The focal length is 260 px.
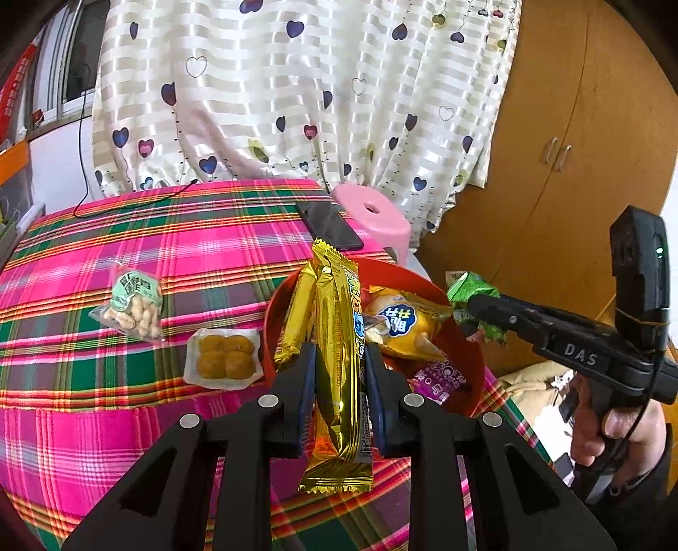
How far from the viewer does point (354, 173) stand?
768 millimetres

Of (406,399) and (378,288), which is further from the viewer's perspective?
(378,288)

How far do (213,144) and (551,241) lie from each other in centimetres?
101.0

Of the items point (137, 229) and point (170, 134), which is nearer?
point (137, 229)

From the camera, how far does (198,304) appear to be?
26.7cm

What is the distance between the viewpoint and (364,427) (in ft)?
0.31

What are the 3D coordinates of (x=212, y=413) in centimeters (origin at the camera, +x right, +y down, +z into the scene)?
(-10.6, 11.0, 18.4)

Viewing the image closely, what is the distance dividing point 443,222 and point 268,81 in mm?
844

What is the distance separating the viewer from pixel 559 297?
2.047 ft

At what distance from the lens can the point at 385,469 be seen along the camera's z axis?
18.0 cm

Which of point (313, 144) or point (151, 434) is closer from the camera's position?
point (151, 434)

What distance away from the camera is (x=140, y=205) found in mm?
392

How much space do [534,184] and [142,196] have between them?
1103 millimetres

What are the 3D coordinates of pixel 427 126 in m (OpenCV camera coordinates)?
(0.297, -0.516, 0.704)

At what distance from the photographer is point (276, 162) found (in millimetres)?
609

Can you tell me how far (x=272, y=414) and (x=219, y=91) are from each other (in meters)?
0.62

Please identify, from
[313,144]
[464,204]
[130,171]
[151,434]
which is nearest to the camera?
[151,434]

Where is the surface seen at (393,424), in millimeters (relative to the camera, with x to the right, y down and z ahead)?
(17, 43, 71)

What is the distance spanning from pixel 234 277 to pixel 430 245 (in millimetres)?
958

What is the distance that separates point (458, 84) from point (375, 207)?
1.662ft

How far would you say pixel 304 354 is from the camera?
0.11 m

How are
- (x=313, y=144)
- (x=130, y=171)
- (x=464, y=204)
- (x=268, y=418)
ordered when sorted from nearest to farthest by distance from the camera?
(x=268, y=418) < (x=130, y=171) < (x=313, y=144) < (x=464, y=204)

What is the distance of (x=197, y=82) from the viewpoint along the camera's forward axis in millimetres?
360
